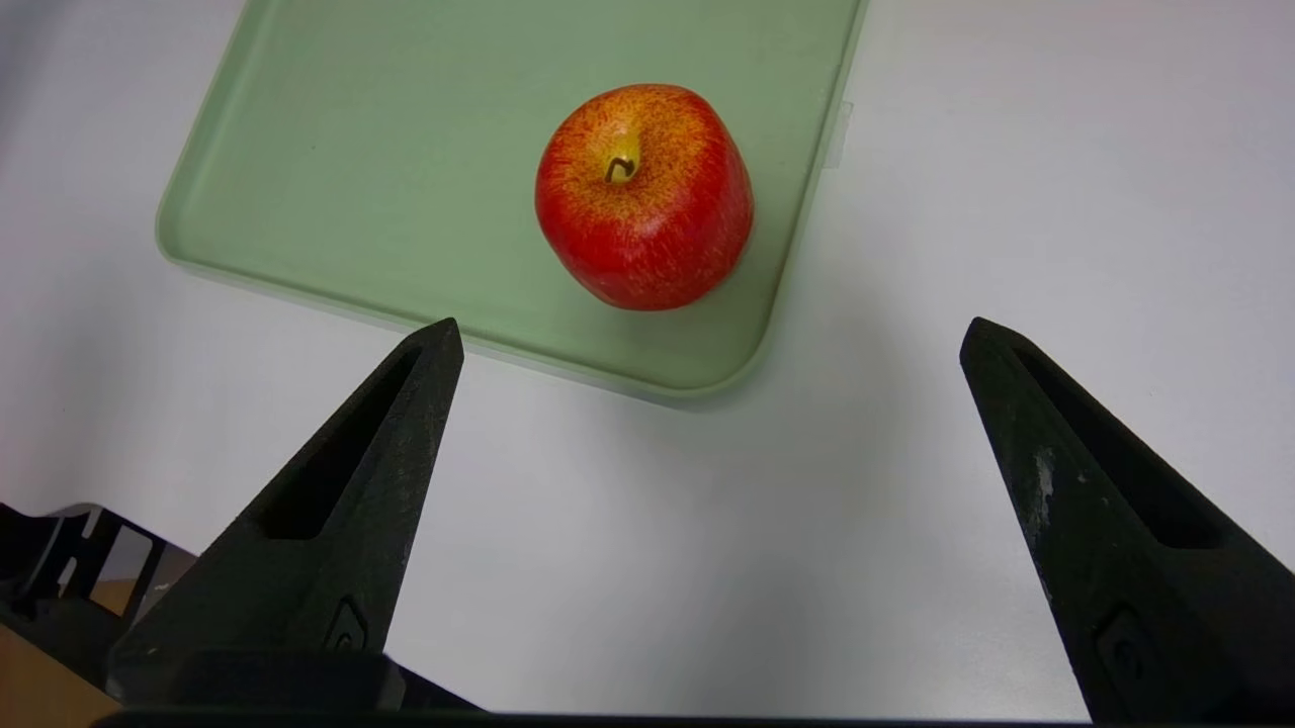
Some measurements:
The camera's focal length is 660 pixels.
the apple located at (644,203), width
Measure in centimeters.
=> roughly 7.1 centimeters
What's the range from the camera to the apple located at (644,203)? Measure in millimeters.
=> It's about 211 millimeters away.
